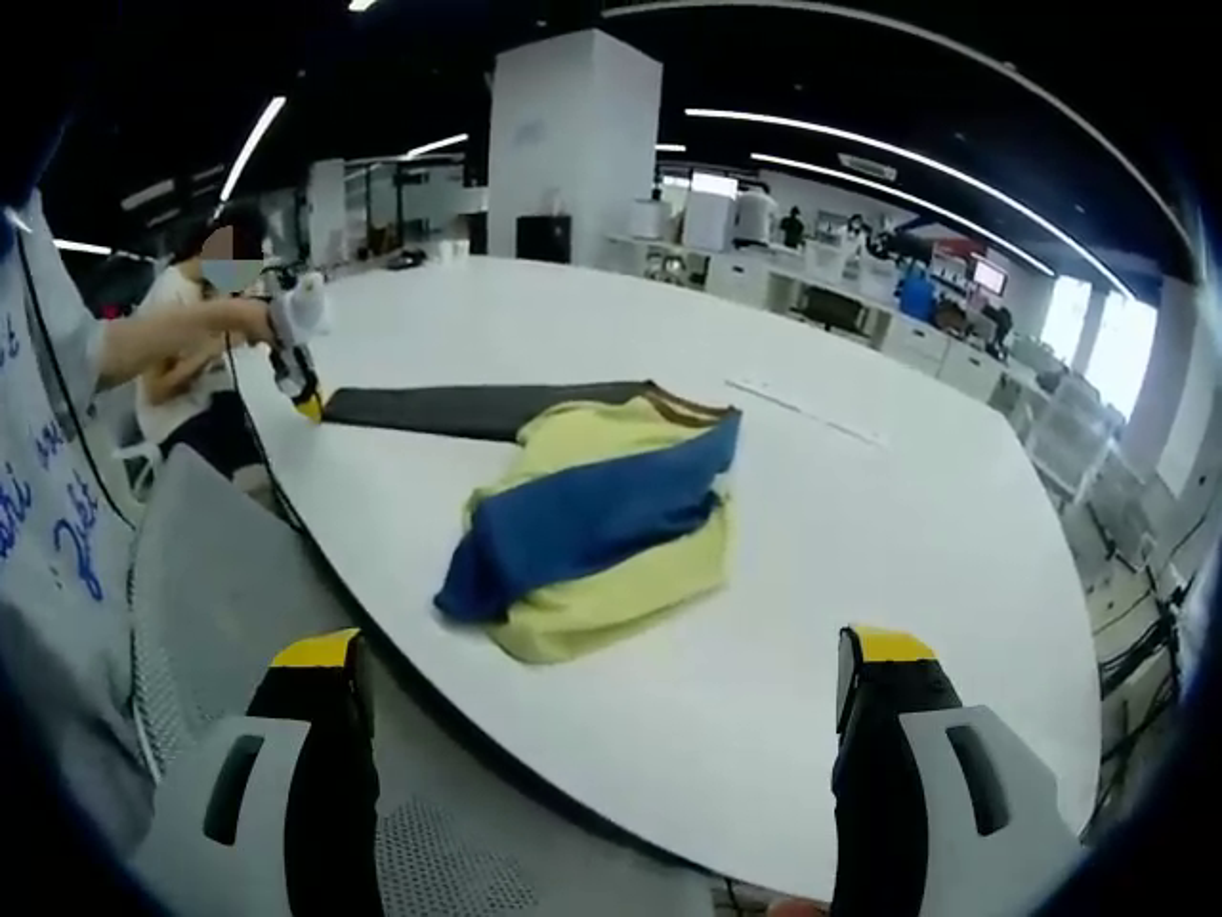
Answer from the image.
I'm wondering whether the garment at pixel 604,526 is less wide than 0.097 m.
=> No
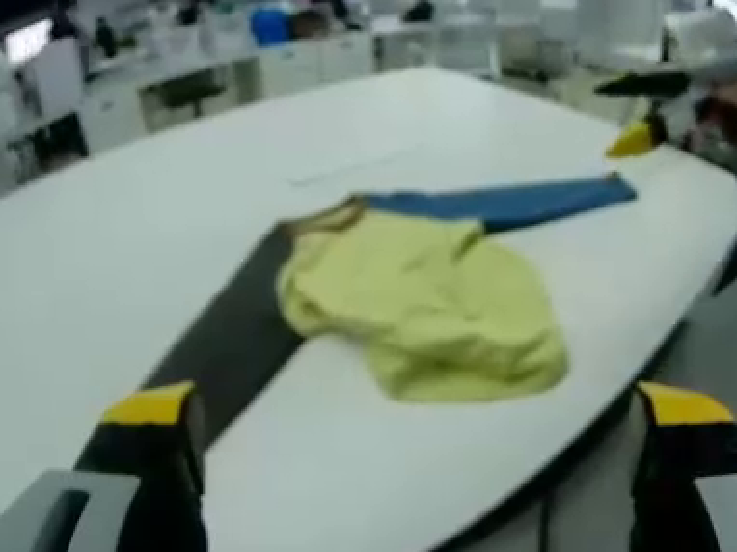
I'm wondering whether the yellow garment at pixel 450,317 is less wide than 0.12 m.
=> No
